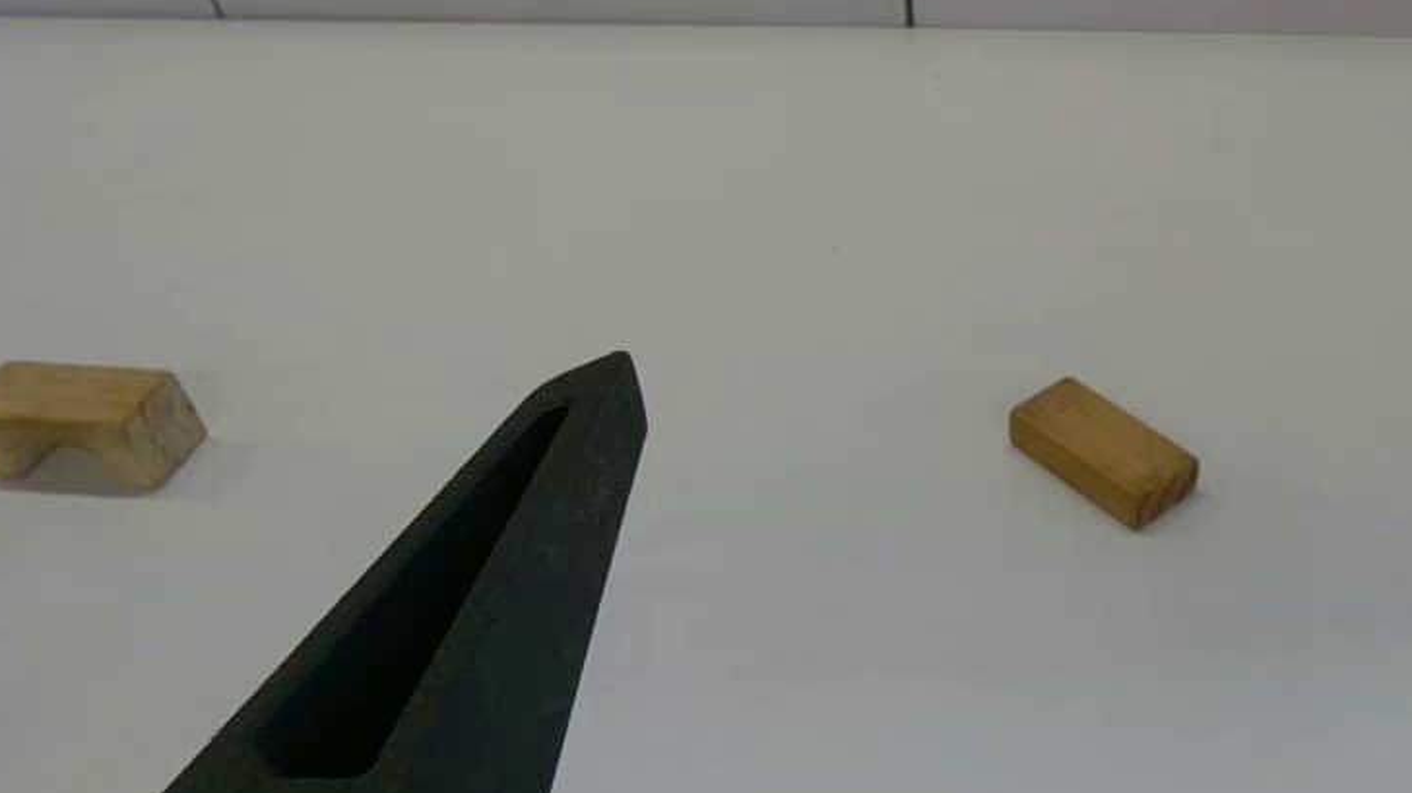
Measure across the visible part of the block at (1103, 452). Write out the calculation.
Real span ≈ 6.0 cm
Edges: (1026, 401), (1177, 502)
Apparent span = √((1177 − 1026)² + (502 − 401)²) = 182 px
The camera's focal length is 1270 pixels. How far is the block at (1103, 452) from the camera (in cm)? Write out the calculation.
Depth = focal length × real span / apparent span = 1270 × 6.0 / 182 = 41.9 cm
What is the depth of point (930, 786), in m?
0.333
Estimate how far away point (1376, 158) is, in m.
0.575
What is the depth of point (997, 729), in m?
0.346
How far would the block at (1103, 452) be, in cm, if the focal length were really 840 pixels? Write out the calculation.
Depth = focal length × real span / apparent span = 840 × 6.0 / 182 = 27.7 cm
